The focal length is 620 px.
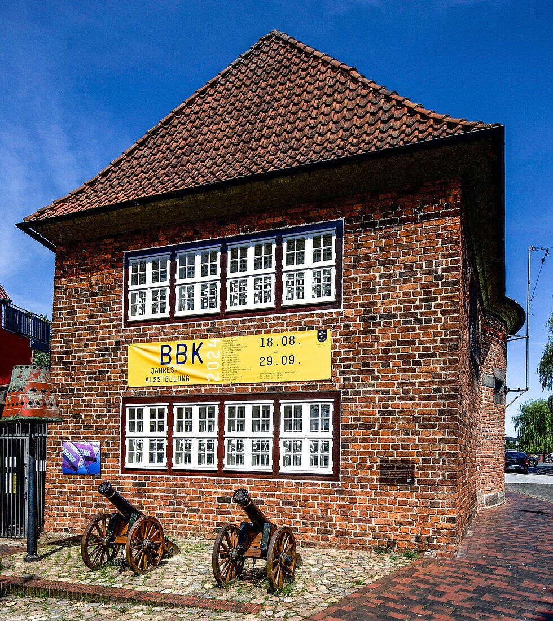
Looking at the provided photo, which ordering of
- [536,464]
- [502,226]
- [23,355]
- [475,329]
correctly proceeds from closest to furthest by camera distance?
1. [502,226]
2. [475,329]
3. [23,355]
4. [536,464]

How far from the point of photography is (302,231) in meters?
11.3

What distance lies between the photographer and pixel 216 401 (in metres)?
11.6

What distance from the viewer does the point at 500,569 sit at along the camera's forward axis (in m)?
8.51

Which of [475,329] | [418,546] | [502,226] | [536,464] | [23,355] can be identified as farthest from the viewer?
[536,464]

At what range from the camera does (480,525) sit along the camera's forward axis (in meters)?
13.0

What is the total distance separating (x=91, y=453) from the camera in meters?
12.5

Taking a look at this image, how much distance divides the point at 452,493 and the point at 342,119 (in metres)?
6.76

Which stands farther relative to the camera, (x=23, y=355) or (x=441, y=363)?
(x=23, y=355)

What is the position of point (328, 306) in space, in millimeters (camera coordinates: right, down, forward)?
(900, -64, 10859)

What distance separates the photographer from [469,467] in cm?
1286

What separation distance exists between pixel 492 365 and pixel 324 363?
10173mm

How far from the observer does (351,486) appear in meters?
10.2

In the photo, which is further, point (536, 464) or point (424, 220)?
point (536, 464)

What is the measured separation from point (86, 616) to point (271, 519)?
4.24 meters

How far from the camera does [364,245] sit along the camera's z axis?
35.1 feet

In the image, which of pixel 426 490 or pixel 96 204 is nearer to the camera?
pixel 426 490

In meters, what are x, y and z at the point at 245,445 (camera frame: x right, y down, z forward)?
(-0.56, 2.43, 11.21)

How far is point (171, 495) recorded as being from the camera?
1166 cm

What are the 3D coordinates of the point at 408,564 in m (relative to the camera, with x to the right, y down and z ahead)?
(1.87, 3.58, 8.80)

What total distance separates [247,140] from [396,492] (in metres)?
7.19

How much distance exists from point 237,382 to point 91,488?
151 inches

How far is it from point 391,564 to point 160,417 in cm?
531
